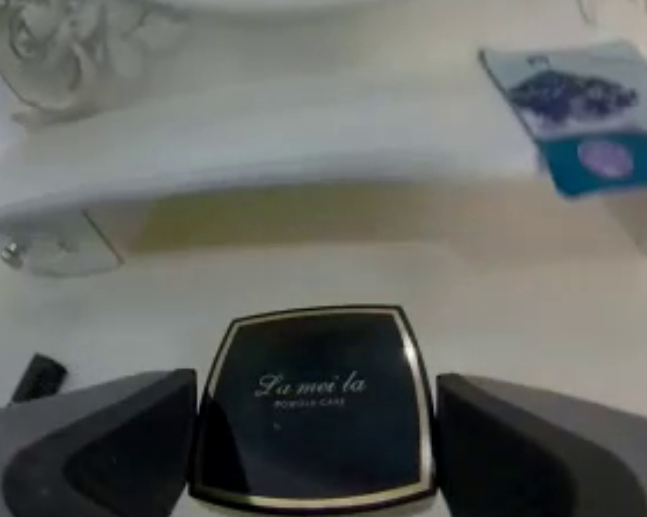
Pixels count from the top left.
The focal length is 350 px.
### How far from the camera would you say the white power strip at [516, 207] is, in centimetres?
White power strip not visible.

